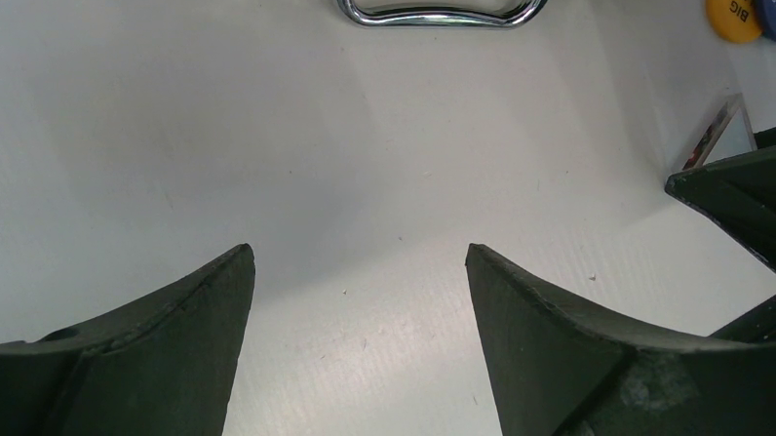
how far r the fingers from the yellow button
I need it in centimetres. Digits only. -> 29.2
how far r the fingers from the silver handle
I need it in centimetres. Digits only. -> 12.6
